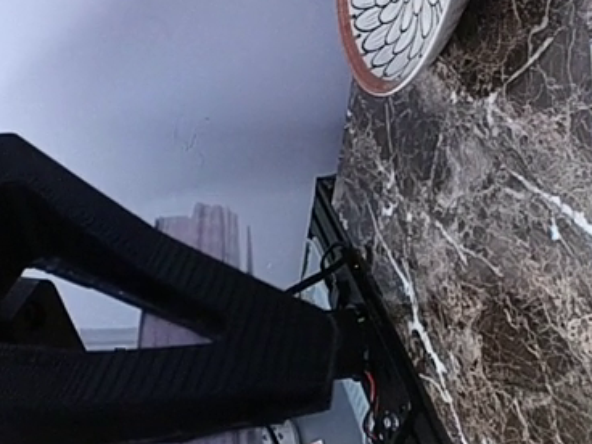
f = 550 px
Taking depth into account, the point at (132, 61) and the point at (95, 174) are 134 mm apart.
In this photo, of the point at (132, 61) and the point at (542, 383), the more distant one is the point at (132, 61).
From the viewpoint of this photo, the point at (290, 383) is 68 mm away.
From where the picture was taken, the point at (55, 232) is about 91 mm away.
In the real scene, the point at (542, 383) and the point at (586, 412) are separated by 36 mm, point to point.
